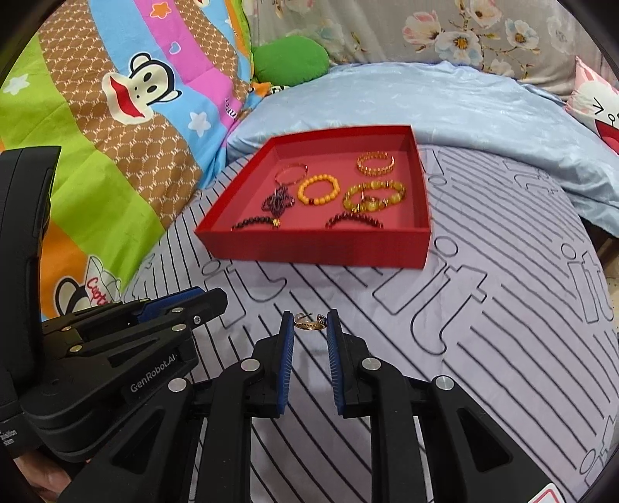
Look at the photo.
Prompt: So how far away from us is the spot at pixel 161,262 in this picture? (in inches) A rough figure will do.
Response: The camera is 12in from the spot at pixel 161,262.

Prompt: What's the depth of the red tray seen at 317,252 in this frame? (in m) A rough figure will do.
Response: About 0.22m from the camera.

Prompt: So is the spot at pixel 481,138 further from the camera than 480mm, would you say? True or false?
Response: False

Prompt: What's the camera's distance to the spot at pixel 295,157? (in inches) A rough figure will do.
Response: The spot at pixel 295,157 sits about 16in away.

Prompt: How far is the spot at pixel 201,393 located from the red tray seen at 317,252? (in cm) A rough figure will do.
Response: Approximately 17cm.

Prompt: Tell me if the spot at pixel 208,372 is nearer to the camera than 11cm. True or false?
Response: False

